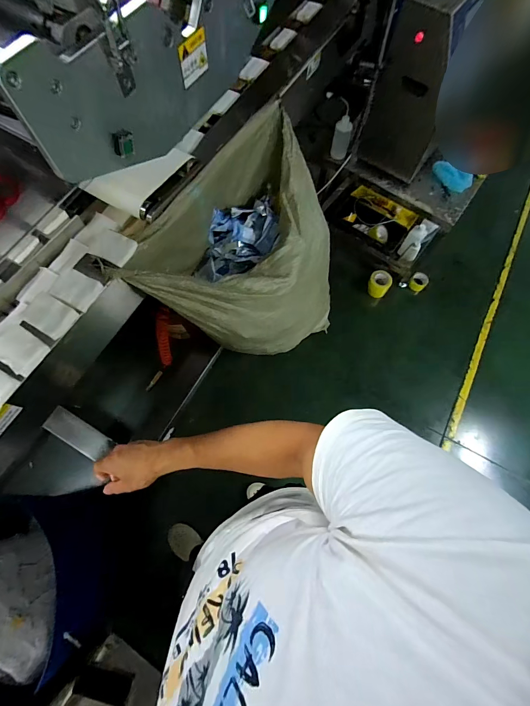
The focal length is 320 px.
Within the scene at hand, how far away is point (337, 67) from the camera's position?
1.545 metres

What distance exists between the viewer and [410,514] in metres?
0.208

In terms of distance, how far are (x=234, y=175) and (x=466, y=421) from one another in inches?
95.26

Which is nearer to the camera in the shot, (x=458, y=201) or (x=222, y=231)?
(x=222, y=231)

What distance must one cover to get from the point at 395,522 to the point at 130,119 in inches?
19.75

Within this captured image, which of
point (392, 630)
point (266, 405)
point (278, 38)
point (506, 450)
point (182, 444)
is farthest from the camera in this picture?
point (506, 450)

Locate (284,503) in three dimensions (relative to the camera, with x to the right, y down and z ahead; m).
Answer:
(0.034, 0.255, 0.542)

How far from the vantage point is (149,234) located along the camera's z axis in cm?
78.1

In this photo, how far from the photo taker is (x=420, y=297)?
1.769 metres

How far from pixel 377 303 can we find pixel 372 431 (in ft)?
5.303

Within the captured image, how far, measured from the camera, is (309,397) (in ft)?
5.678

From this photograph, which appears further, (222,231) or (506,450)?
(506,450)

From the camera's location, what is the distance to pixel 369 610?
0.188 m

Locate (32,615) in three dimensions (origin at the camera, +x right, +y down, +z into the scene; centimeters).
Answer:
(-63.2, 71.4, 86.8)

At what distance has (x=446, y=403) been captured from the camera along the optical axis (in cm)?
151.5

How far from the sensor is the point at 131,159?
1.353 ft

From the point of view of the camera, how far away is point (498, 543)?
0.170m

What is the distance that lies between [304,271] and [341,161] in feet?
2.559

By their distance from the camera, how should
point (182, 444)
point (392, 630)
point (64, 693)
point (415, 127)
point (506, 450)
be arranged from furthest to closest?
point (506, 450) → point (415, 127) → point (64, 693) → point (182, 444) → point (392, 630)

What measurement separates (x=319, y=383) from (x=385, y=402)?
0.350m

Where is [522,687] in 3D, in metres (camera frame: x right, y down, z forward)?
(0.113, 0.147, 0.140)

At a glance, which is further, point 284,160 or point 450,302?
point 450,302

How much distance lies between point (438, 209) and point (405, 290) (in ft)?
1.530
